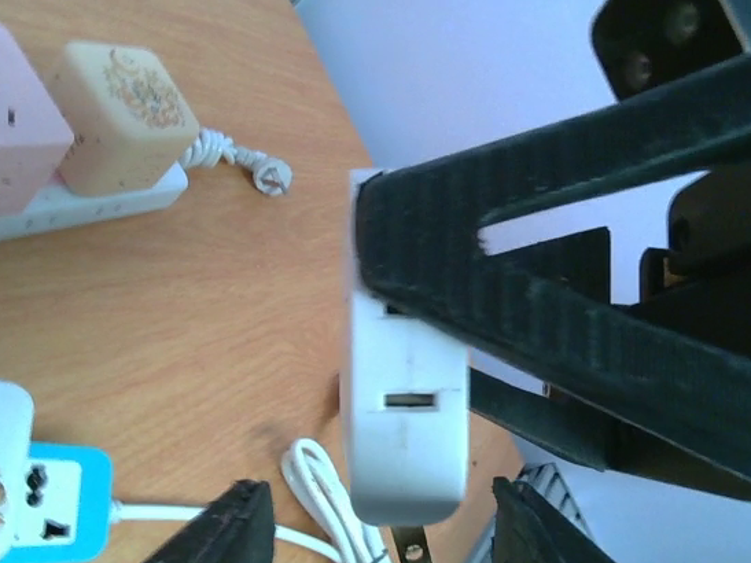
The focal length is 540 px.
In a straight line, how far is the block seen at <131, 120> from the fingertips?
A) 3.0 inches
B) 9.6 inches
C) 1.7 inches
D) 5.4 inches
B
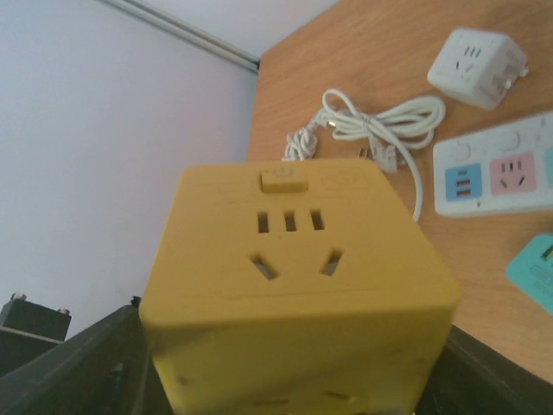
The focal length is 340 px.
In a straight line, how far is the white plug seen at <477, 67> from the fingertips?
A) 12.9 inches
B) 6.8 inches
A
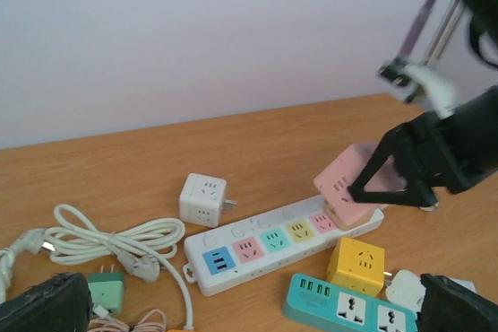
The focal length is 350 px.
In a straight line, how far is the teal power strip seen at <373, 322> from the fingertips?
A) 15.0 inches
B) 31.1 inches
A
